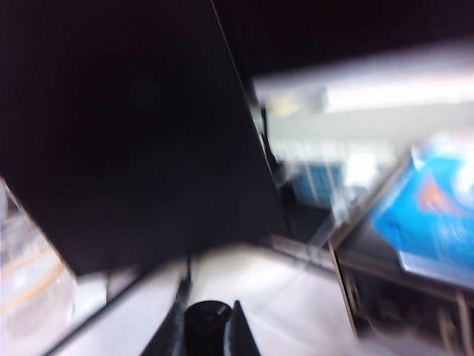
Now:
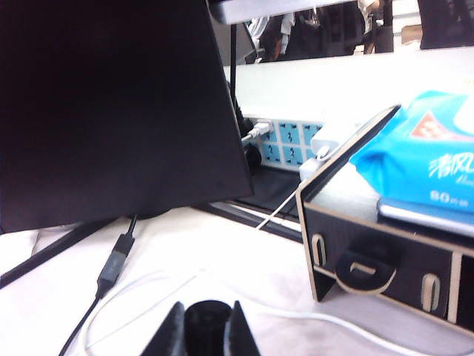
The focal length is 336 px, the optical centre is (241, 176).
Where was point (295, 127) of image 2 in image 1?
[325, 170]
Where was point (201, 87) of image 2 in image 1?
[242, 159]
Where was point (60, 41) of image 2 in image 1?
[127, 133]
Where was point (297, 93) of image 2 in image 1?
[324, 139]
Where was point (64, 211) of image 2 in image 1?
[132, 263]
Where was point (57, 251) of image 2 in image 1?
[127, 297]
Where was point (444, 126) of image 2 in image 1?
[445, 197]
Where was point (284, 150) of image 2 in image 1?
[317, 191]
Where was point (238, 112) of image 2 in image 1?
[272, 161]
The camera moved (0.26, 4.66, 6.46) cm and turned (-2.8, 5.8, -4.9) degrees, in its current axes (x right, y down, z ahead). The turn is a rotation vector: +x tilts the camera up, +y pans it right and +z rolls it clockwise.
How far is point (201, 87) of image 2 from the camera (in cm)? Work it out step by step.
Same point in image 1: (242, 159)
Lens distortion: small
Without the rotation = (242, 159) rotated by (2.8, -5.8, 4.9) degrees = (210, 141)
Disparity in y = 141 - 87 = 54 px
Pixels from centre = 141 - 176 = -35 px
Depth = (focal length * move down - pixels from centre * move ahead) / disparity = (336 * 4.66 - (-35) * 6.46) / 54 = (1565.76 - (-226.1)) / 54 = 1791.86 / 54 = 33.2 cm
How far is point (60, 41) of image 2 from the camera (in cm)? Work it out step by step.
Same point in image 1: (127, 133)
Lens distortion: small
Without the rotation = (127, 133) rotated by (2.8, -5.8, 4.9) degrees = (92, 103)
Disparity in y = 103 - 41 = 62 px
Pixels from centre = 103 - 176 = -73 px
Depth = (focal length * move down - pixels from centre * move ahead) / disparity = (336 * 4.66 - (-73) * 6.46) / 62 = (1565.76 - (-471.58)) / 62 = 2037.34 / 62 = 32.9 cm
